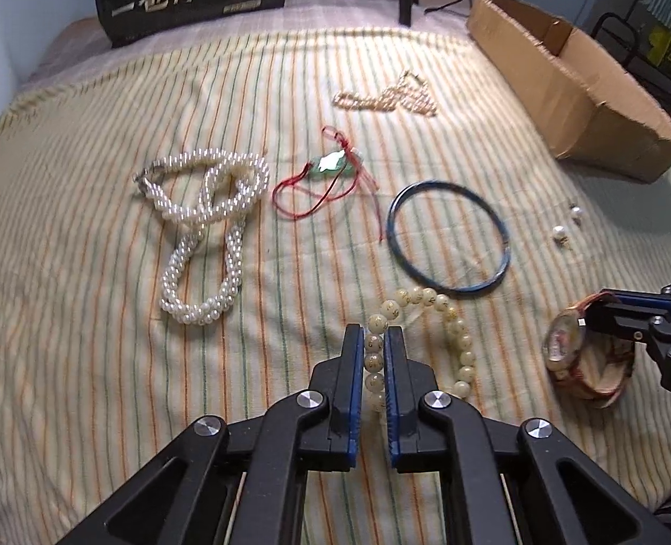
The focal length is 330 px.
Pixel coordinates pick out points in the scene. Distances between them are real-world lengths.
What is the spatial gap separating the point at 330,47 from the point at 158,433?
31.1cm

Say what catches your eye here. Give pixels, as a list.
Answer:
- blue bangle [448, 237]
- striped cloth [77, 289]

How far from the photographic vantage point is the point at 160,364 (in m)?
0.13

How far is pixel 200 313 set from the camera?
5.50 inches

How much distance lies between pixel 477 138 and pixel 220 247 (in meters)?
0.18

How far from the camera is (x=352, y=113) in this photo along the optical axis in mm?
207

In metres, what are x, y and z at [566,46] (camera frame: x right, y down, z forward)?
(0.314, -0.315, 0.292)

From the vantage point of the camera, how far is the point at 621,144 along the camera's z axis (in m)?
0.17

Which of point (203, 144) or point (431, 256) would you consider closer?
point (431, 256)

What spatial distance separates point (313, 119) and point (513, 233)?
0.15 metres

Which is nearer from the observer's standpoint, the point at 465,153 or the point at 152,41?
the point at 465,153

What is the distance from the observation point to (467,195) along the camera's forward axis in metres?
0.18

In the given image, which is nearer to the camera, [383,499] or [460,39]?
[383,499]

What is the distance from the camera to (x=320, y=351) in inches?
5.56

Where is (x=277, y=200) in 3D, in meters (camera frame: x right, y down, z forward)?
(-0.032, -0.038, 0.172)

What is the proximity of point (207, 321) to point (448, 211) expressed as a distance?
0.14 metres

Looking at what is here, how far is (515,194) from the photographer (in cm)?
18.5

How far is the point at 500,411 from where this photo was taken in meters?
0.13
